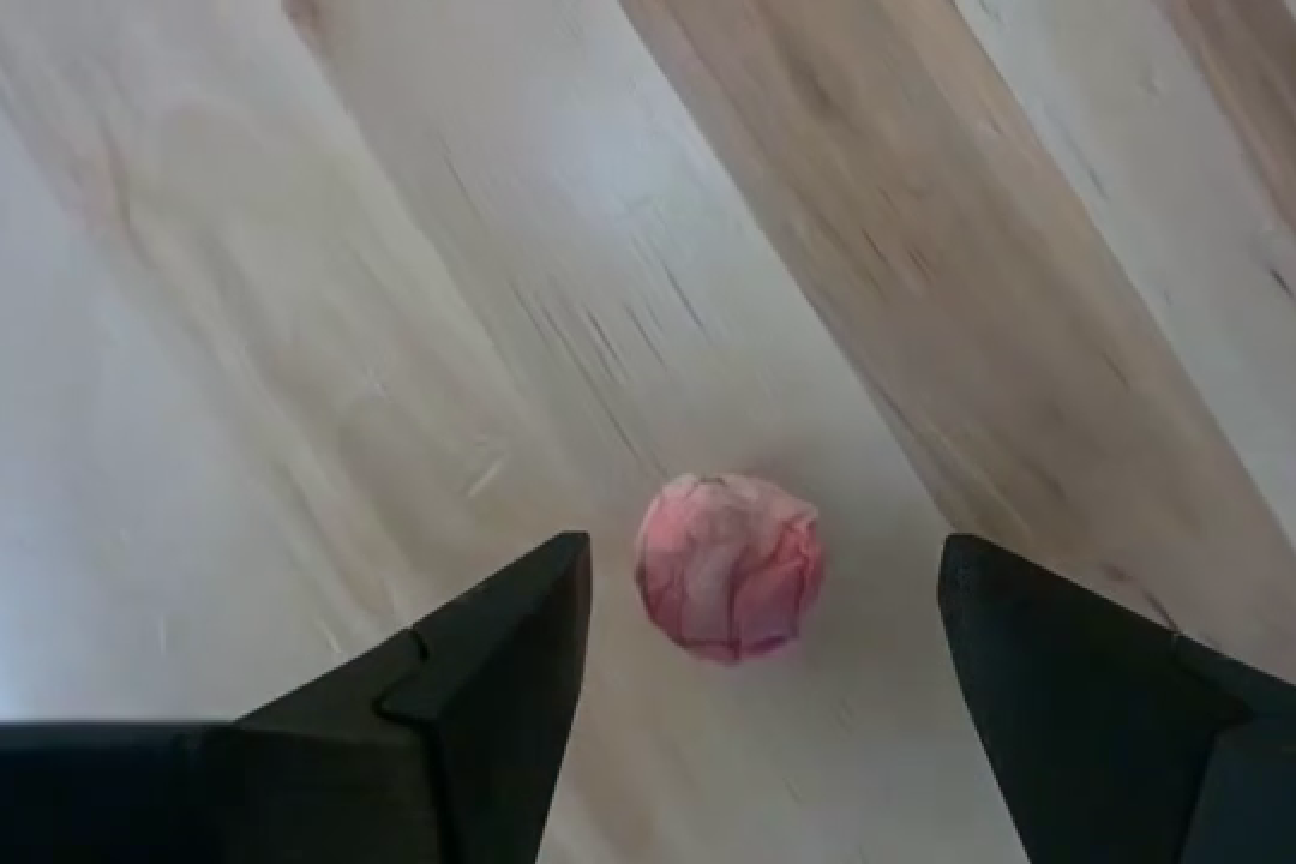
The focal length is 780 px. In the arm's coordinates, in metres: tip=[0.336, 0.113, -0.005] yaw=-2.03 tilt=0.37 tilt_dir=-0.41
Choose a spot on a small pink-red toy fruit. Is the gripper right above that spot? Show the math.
Small pink-red toy fruit: at (730, 565)
Where the gripper would land: (783, 575)
Gap right in the image ≈ -0.007 m
Gap up in the image ≈ 0.003 m
Image right, in the arm's axes = (cos(yaw), sin(yaw)) = (cos(-2.03), sin(-2.03)) = (-0.443, -0.896)
Image up, in the arm's axes = (-sin(yaw), cos(yaw)) = (0.896, -0.443)
Move = gap right * image right + gap up * image up = -0.007 * (-0.443, -0.896) + 0.003 * (0.896, -0.443) = (0.006, 0.005) m
Target = tip + move = (0.336, 0.113) + (0.006, 0.005) = (0.342, 0.118) m
Distance to move = sqrt(0.006^2 + 0.005^2) = 0.008 m
Lined up (within 0.02 m)? 0.008 < 0.02, so yes
